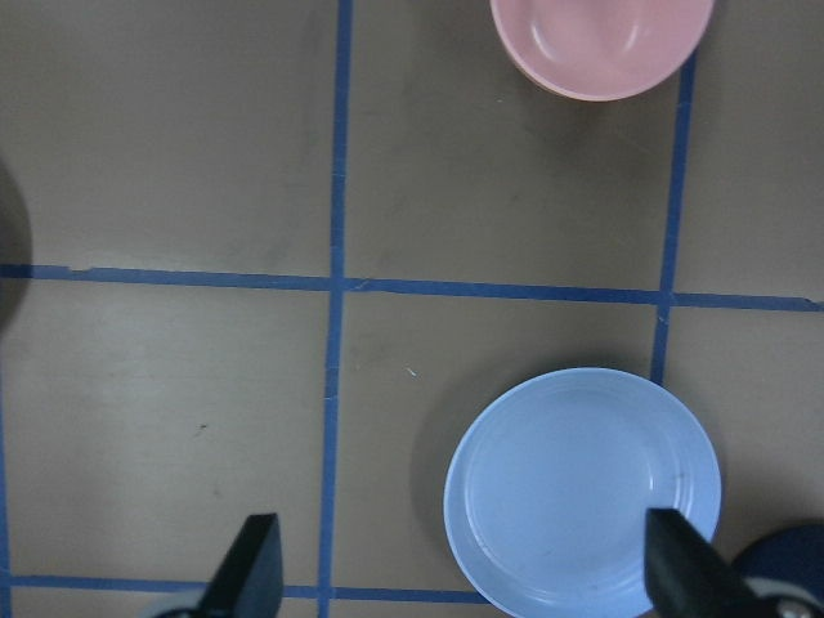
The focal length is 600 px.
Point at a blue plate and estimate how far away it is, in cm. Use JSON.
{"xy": [582, 488], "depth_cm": 45.2}
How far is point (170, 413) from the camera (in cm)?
44.1
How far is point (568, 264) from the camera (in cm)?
43.2
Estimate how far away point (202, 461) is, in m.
0.446
